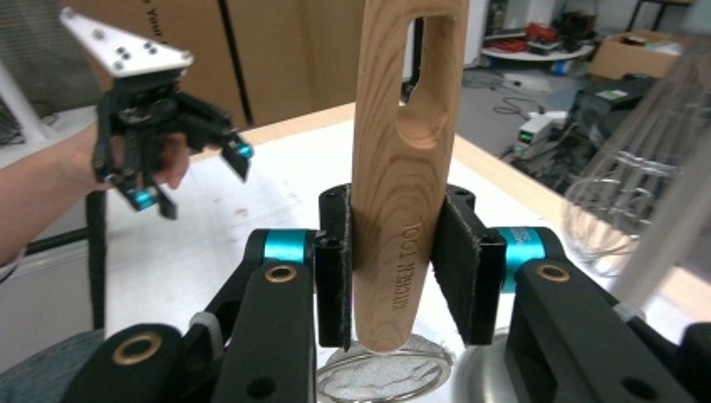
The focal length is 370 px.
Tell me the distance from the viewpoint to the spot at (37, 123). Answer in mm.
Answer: 2014
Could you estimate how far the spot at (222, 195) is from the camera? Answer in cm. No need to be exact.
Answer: 54
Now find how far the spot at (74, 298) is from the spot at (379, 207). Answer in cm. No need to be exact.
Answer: 155
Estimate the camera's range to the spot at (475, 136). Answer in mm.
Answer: 1974
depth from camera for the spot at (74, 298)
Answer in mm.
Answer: 1248
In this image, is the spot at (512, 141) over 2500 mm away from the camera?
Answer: No.
